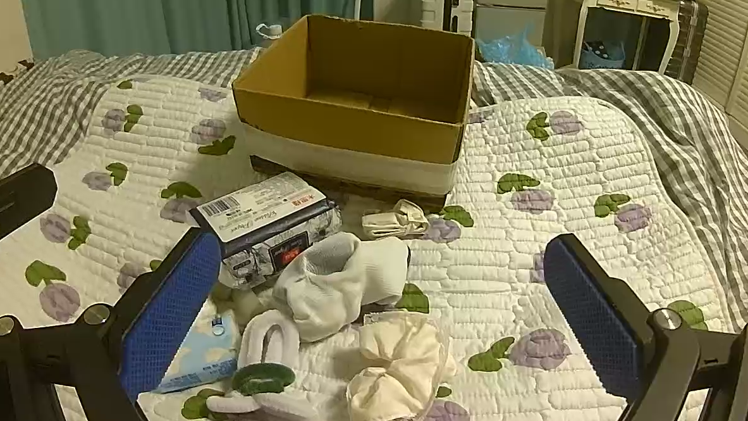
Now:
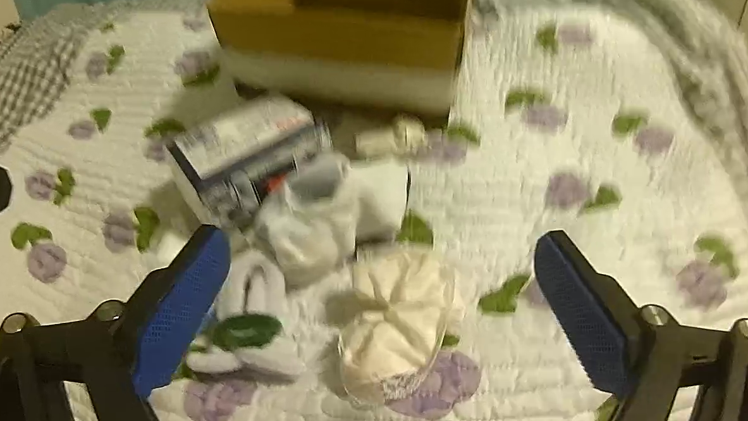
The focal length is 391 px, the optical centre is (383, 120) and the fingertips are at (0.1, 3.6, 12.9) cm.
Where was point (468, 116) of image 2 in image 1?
[464, 197]
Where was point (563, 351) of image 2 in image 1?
[542, 401]
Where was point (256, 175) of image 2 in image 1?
[274, 244]
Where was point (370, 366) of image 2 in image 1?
[376, 410]
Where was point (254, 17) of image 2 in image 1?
[273, 98]
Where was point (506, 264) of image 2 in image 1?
[493, 331]
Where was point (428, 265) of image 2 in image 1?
[426, 328]
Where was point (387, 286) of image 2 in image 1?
[389, 345]
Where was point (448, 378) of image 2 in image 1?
out of view
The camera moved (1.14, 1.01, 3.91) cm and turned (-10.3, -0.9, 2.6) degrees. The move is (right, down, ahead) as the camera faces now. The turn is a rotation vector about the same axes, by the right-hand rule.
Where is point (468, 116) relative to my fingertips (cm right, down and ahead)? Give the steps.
Same point in image 1: (464, 197)
Lens distortion: small
Corrected for the turn = (464, 197) rotated by (10.3, 0.9, -2.6) degrees = (471, 122)
Shift in y = 122 - 116 = 6 px, too small to triangulate
Estimated depth ≈ 36.8 cm
Right of the camera ≈ 8.2 cm
Down from the camera ≈ -0.4 cm
From the fingertips = (right, down, depth) - fingertips = (8.2, -0.4, 36.8) - (0.1, 3.6, 12.9) = (8.1, -4.0, 23.9) cm
Between the fingers? no
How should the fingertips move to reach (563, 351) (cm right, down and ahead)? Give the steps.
Same point in image 1: (542, 401)
Lens distortion: too large to triangulate
Estimated depth ≈ 16.6 cm
Right of the camera ≈ 9.7 cm
Down from the camera ≈ 12.3 cm
From the fingertips = (right, down, depth) - fingertips = (9.7, 12.3, 16.6) - (0.1, 3.6, 12.9) = (9.6, 8.7, 3.7) cm
Between the fingers? no
